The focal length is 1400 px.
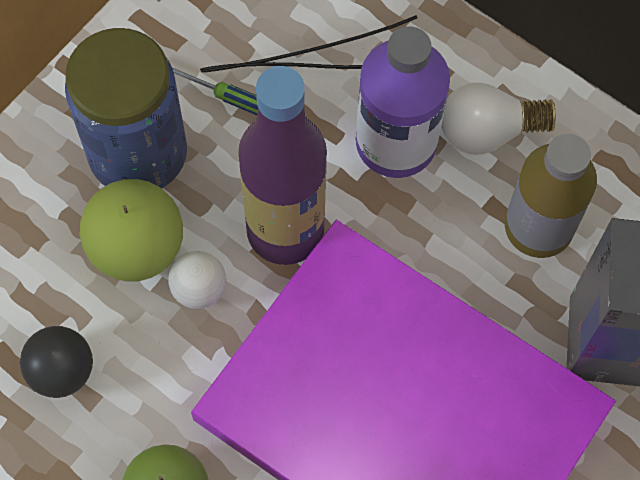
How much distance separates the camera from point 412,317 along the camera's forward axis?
1.024m

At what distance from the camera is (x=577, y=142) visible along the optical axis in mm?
962

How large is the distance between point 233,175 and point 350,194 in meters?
0.093

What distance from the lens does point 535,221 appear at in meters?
1.012

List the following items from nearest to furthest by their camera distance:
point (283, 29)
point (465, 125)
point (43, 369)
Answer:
point (43, 369) < point (465, 125) < point (283, 29)

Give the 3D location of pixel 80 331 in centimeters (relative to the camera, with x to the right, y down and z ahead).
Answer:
(-17.9, 6.8, 104.5)

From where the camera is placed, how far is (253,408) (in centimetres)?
99.8

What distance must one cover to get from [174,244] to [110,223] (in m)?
0.050

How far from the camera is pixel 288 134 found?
0.891 metres

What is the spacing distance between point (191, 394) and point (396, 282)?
6.76 inches

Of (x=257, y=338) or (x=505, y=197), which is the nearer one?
(x=257, y=338)

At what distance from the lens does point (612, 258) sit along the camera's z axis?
90.2 cm

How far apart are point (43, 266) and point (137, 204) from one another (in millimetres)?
107

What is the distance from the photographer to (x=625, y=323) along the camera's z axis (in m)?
0.908

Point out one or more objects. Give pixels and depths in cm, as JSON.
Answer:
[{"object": "box", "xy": [394, 382], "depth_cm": 100.6}, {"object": "bottle", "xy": [551, 197], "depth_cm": 97.9}]

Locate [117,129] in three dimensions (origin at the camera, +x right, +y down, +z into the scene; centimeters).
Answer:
(-14.1, -7.7, 97.8)

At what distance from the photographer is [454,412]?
99.9 centimetres

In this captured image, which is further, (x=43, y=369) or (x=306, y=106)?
(x=306, y=106)
